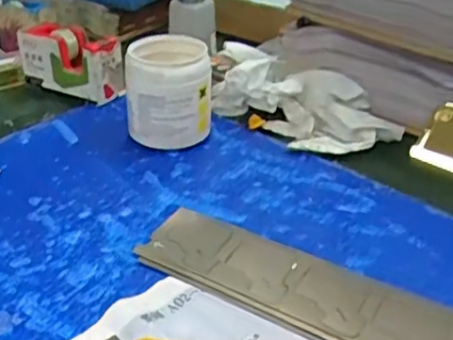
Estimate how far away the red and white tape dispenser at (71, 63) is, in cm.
81.4
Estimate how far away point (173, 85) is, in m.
0.654
